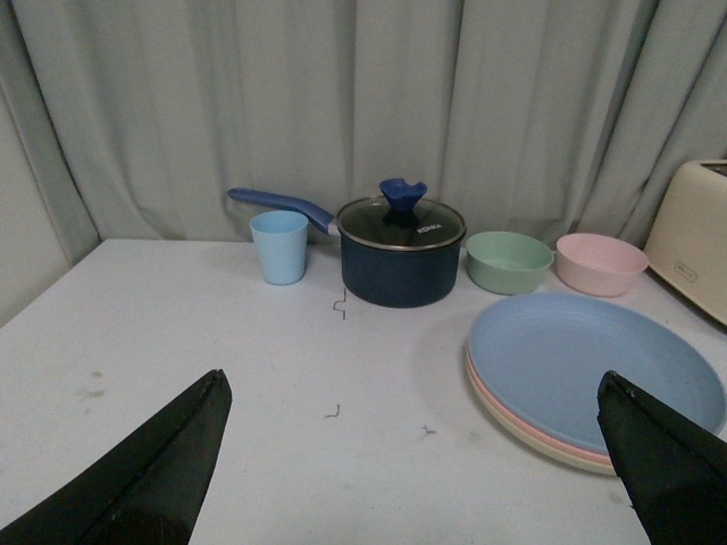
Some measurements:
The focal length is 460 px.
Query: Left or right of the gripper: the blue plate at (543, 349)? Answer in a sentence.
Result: The lateral correction needed for the blue plate at (543, 349) is to the right.
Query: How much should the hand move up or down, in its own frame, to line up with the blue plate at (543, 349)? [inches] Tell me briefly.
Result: You'd move 9.7 inches down.
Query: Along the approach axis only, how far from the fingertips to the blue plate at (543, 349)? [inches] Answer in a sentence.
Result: The remaining forward travel before the fingers are even with the blue plate at (543, 349) is 12.4 inches.
